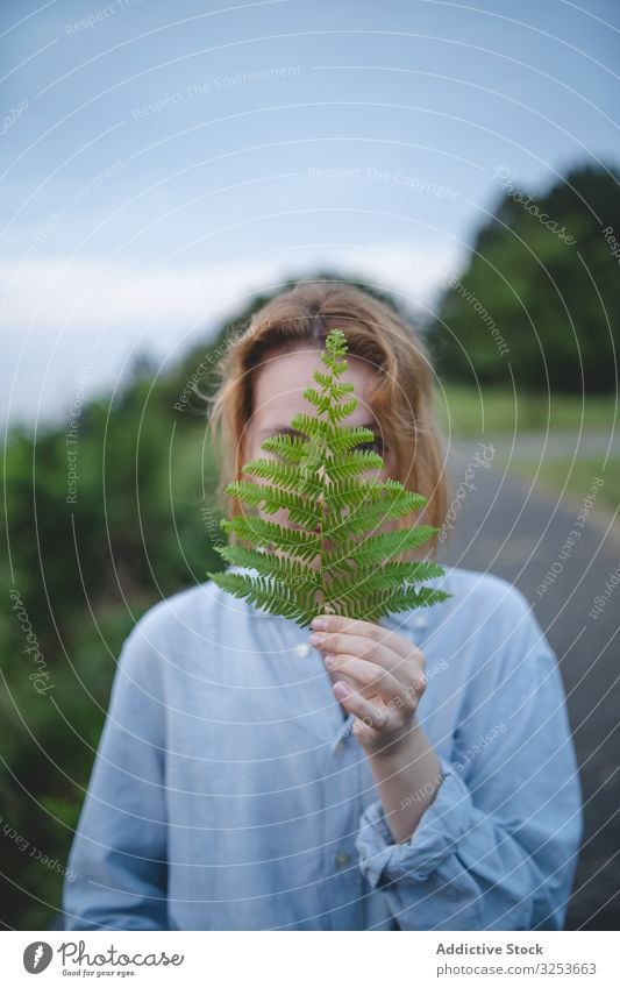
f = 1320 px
If I drew a straight line from the green fern frond at (325, 517) to the woman at (334, 715), how long would it be, in millimeters? Reply in plain English. -> About 246 mm.
Give the depth of the woman at (334, 715) relative to the camera. [millimeters] Reply in plain English. -> It's about 1180 mm away.
Who's farther from the camera here, the green fern frond at (325, 517) or pixel (297, 717)? Reply in plain English. -> pixel (297, 717)
Report the depth value at pixel (308, 722). [millimeters] Reply in plain English. -> It's about 1193 mm away.
Estimate the camera's range to pixel (293, 748). [millimeters] Reply in plain English. -> Around 1195 mm.
